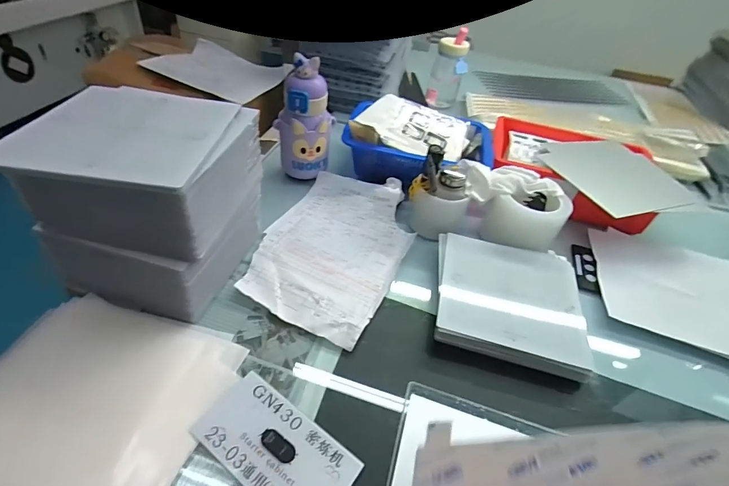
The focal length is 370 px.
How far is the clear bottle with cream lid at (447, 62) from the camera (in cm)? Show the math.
Edge pixels: (462, 25), (440, 108)
Physical span ~ 21.8 cm
Apparent span = sqrt((462 - 440)**2 + (108 - 25)**2) = 86 px
Distance from the camera = focal length * physical span / apparent span = 370 * 21.8 / 86 = 93.8 cm
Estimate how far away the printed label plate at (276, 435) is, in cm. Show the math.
Edge pixels: (232, 386), (351, 485)
Physical span ~ 14.6 cm
Apparent span = sqrt((351 - 232)**2 + (485 - 386)**2) = 155 px
Distance from the camera = focal length * physical span / apparent span = 370 * 14.6 / 155 = 34.9 cm
